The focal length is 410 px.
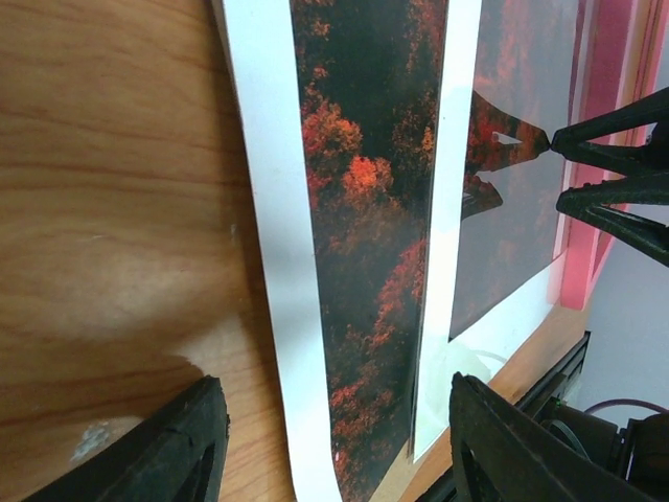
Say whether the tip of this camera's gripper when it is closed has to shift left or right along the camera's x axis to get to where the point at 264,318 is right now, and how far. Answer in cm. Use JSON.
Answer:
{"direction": "left", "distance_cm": 1.8}

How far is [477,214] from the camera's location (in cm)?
18.9

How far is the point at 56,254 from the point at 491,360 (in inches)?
9.77

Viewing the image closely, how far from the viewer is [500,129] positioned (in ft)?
0.628

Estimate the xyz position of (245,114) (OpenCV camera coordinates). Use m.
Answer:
(-0.018, -0.028, 0.084)

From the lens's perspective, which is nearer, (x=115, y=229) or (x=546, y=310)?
(x=115, y=229)

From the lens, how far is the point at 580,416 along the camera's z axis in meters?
0.384

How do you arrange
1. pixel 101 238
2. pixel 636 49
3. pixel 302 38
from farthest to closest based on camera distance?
pixel 636 49
pixel 302 38
pixel 101 238

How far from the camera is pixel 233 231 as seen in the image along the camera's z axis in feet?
0.302

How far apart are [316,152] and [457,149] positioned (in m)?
0.081

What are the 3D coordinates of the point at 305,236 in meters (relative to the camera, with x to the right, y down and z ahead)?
(-0.006, -0.004, 0.105)

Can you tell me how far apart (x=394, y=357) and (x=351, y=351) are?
3.1 centimetres

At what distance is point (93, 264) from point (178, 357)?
0.092 feet

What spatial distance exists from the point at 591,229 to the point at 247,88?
36.1cm

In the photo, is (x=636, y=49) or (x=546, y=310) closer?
(x=546, y=310)

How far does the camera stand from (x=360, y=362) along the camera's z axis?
0.447 ft

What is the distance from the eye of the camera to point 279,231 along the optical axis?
9.8 cm

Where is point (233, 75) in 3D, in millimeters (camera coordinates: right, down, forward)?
(-19, -35, 81)

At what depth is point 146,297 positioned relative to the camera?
7.9 centimetres

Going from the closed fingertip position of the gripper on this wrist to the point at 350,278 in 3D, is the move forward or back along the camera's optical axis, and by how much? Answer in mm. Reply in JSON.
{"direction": "forward", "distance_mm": 28}

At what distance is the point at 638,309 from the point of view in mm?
609

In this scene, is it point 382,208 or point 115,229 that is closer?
point 115,229

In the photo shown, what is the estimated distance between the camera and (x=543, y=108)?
0.236 m

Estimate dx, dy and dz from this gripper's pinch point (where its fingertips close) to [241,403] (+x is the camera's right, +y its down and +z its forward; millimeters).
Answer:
(-24, 4, 10)

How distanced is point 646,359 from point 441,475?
0.550 metres

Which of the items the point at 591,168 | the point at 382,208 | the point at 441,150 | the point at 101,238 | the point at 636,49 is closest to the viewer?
the point at 101,238

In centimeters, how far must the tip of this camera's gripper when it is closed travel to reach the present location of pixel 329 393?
3.3
